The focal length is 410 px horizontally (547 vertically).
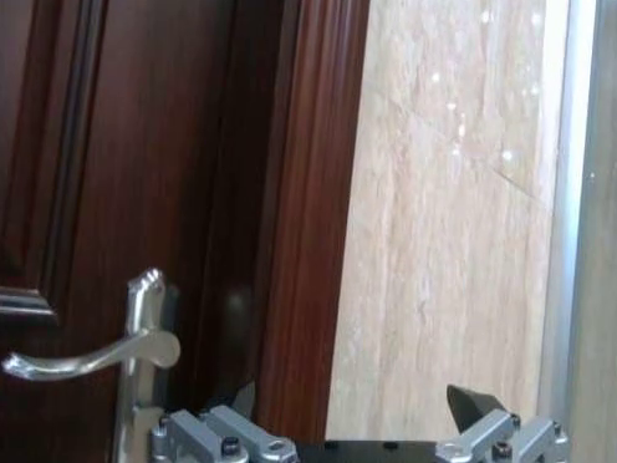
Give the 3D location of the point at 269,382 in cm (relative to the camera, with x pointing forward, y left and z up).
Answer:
(33.4, 3.2, -9.4)

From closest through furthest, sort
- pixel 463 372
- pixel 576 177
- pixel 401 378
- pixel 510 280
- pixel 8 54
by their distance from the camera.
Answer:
1. pixel 8 54
2. pixel 401 378
3. pixel 463 372
4. pixel 510 280
5. pixel 576 177

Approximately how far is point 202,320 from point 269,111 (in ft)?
0.543

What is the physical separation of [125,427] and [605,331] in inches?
27.36

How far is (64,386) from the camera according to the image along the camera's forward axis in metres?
0.351

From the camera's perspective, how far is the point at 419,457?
0.426 feet

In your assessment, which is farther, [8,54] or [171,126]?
[171,126]

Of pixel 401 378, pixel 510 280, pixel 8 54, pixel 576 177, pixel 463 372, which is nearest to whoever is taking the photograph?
pixel 8 54

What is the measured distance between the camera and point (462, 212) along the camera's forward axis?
51.0cm

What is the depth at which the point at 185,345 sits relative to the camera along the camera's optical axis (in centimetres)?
39.7

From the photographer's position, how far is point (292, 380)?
342 millimetres

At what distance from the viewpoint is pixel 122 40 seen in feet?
1.253

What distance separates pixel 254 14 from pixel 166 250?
189mm

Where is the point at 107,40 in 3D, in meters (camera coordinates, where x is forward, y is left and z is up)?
(0.375, 0.176, 0.126)

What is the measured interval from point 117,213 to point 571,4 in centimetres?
77.9

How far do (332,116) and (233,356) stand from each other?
18.2 centimetres

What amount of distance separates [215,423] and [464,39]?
1.621 ft

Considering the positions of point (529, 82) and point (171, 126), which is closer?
point (171, 126)

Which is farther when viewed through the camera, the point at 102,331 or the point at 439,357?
the point at 439,357

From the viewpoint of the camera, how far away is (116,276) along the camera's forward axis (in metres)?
0.374

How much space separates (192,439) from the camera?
0.138 meters

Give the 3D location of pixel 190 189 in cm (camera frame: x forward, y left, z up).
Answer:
(41.0, 11.5, 3.0)

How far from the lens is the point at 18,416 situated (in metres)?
0.334
